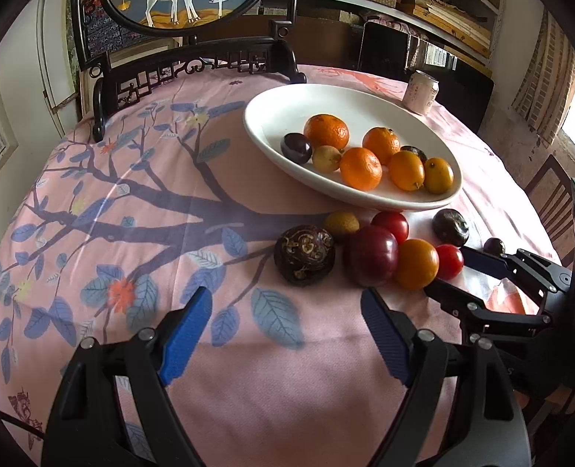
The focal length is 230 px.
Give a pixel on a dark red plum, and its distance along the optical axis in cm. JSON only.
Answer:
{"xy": [371, 255], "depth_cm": 13.1}

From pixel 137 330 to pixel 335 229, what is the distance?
0.505 feet

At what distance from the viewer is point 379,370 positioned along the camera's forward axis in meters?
0.117

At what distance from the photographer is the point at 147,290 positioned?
0.132 m

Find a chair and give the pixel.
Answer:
[552,200]

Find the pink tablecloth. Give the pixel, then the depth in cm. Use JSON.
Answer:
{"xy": [100, 214], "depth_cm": 16.4}

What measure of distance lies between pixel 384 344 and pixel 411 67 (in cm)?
287.4

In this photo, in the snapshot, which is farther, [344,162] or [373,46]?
[373,46]

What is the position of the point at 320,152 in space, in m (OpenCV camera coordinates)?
(0.028, -0.069, 0.186)

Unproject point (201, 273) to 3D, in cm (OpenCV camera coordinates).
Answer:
(-5.8, 2.7, 14.5)

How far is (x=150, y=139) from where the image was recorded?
0.766ft

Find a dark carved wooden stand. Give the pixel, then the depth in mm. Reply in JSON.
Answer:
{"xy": [197, 63], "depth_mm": 306}

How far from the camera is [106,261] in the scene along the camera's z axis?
139mm

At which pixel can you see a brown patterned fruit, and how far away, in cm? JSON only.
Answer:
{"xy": [304, 254], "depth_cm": 14.0}

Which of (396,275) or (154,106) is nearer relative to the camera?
(396,275)

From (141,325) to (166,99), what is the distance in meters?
0.361

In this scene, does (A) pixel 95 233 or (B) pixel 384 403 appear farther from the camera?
(A) pixel 95 233

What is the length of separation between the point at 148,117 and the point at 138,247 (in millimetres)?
239

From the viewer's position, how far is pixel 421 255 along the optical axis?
0.441 ft

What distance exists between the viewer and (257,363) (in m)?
0.117

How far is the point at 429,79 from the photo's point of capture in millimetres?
308

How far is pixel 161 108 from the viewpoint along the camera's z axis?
277mm
